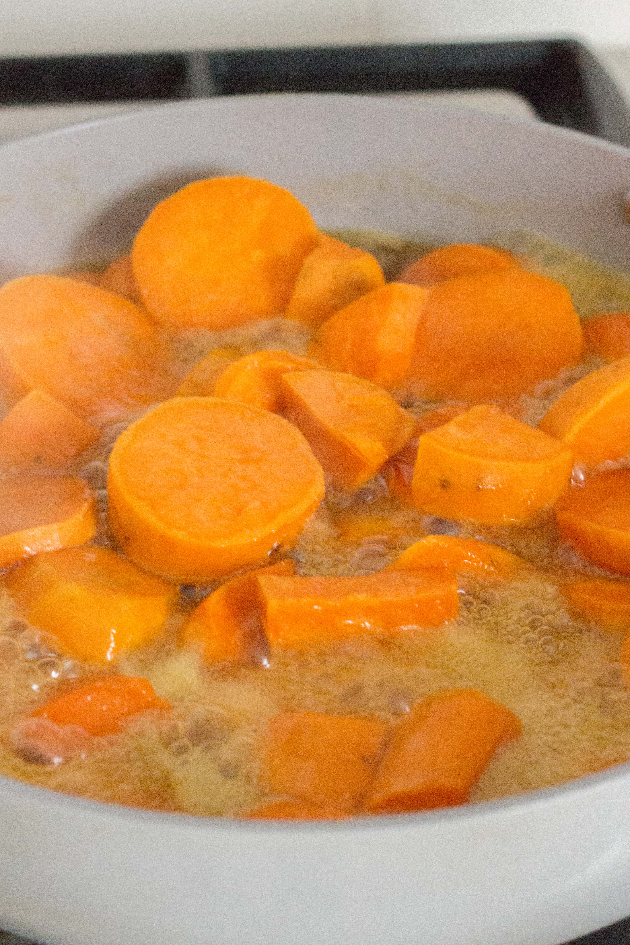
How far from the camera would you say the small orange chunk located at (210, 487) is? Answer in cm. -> 34.3 centimetres
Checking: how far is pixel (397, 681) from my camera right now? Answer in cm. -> 30.8 centimetres
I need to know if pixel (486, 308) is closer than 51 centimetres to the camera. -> yes
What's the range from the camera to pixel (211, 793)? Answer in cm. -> 28.7 centimetres
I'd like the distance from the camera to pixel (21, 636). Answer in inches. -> 12.4 inches
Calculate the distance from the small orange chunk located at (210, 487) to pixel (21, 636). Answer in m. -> 0.059 metres
